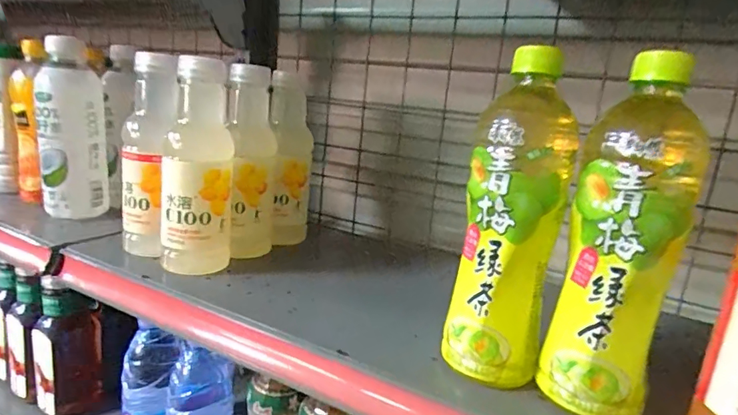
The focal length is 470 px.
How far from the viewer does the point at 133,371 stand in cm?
54.0

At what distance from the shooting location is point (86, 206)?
0.581 metres

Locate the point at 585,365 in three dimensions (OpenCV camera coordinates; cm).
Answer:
(12.9, 9.4, 27.9)

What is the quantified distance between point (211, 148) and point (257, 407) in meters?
0.255

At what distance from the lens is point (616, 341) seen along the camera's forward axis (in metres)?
0.274

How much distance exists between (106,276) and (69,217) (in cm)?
18.3

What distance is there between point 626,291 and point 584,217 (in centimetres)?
4.7

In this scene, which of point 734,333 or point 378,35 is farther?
point 378,35

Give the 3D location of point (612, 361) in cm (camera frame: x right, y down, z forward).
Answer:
(14.4, 9.1, 27.6)

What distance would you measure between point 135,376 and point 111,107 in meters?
0.332

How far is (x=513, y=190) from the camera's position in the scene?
285 mm

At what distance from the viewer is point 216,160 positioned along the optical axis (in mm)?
445

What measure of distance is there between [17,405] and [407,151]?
0.647m

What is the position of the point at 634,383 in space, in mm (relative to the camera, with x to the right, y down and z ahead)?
(157, 105, 277)

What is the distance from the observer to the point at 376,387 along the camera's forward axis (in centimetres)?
30.8

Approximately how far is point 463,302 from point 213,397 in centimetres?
37.3

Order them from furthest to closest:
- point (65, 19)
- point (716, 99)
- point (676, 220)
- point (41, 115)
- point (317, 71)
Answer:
point (65, 19)
point (317, 71)
point (41, 115)
point (716, 99)
point (676, 220)

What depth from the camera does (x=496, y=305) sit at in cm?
30.1

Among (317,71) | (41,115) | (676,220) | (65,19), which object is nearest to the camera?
(676,220)

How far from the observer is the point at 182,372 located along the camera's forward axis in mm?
535

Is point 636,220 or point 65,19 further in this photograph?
point 65,19

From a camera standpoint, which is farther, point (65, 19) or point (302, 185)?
point (65, 19)

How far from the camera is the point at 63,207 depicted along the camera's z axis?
0.570 metres
